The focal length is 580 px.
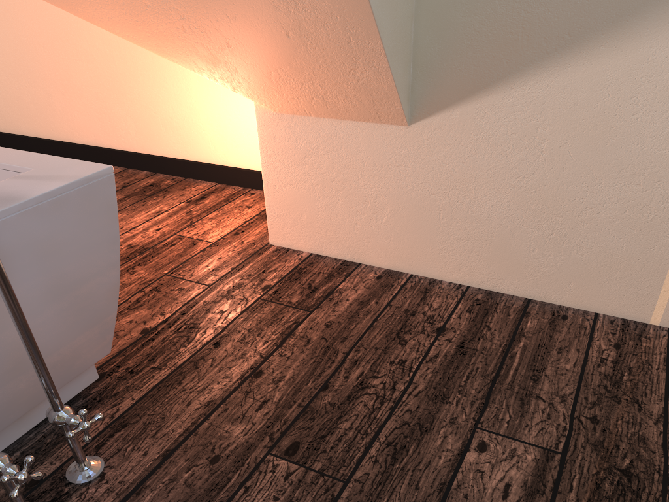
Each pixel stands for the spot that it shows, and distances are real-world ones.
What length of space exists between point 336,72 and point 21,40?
2413mm

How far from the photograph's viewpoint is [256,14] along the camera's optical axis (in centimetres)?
161

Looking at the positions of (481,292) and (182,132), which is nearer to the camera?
(481,292)

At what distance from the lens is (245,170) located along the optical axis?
2932mm

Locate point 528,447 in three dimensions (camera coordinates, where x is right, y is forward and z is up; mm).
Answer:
(474, 1412, -422)

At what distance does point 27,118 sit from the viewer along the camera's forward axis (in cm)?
354

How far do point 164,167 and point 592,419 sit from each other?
2.52 meters

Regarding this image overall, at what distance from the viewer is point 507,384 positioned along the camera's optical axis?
5.28ft

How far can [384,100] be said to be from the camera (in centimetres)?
177

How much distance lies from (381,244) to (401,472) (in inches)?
38.2

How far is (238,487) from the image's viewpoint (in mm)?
1338

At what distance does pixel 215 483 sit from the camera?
4.43 feet

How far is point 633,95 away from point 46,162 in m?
1.47

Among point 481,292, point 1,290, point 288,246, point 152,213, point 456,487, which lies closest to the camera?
point 1,290

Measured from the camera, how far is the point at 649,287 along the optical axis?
177 centimetres

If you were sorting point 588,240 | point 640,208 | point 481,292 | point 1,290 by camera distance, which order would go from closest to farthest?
point 1,290
point 640,208
point 588,240
point 481,292

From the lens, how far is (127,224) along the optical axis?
2.62 m

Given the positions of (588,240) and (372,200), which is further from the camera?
(372,200)

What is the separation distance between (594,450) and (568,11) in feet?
3.65

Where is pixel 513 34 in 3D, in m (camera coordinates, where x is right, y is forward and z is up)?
(0.49, 1.59, 0.66)

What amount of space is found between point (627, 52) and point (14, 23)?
314cm

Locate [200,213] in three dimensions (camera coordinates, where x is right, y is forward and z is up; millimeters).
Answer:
(-628, 2709, 284)

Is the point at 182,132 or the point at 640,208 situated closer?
the point at 640,208
